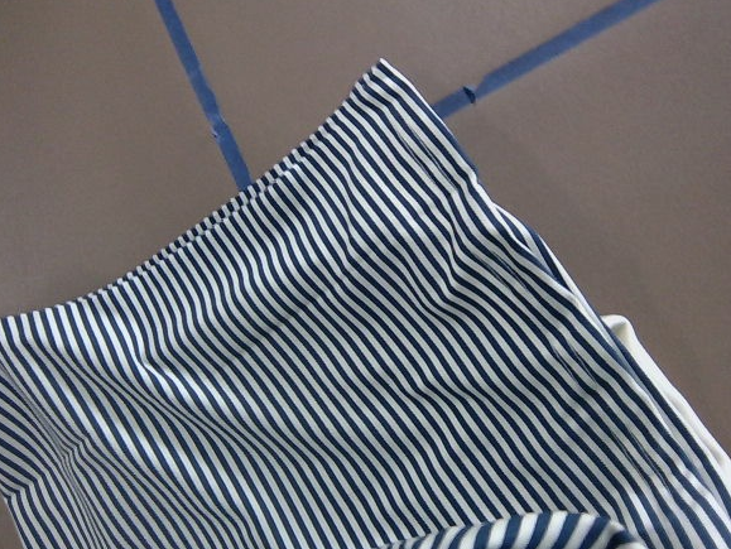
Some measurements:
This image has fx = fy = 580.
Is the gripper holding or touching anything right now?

No gripper is visible in the photo, so I can't see it holding or touching anything.

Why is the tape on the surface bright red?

It isn't red; the tape is blue.

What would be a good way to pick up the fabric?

Pinch it gently by a corner and lift slowly.

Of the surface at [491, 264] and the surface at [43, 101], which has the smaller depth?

the surface at [491, 264]

